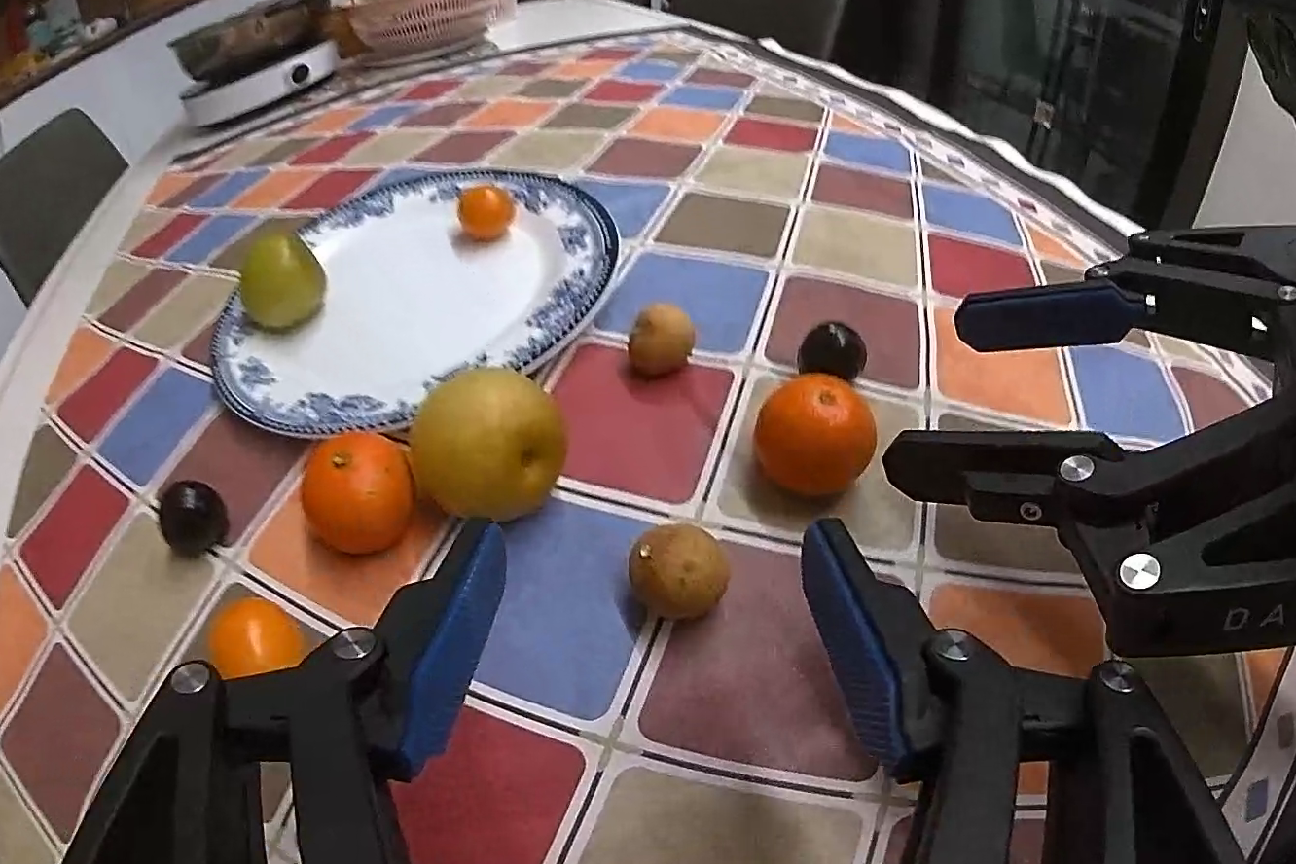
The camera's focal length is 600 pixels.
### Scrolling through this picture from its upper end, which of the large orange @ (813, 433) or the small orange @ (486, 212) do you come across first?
the small orange

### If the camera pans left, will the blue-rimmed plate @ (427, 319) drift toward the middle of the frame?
yes

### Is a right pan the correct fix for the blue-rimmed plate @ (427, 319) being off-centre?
no

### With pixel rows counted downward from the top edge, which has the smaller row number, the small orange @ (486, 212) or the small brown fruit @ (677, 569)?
the small orange

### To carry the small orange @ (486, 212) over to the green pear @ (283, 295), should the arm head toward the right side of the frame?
no

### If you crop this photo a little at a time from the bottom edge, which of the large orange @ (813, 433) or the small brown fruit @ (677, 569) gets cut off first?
the small brown fruit

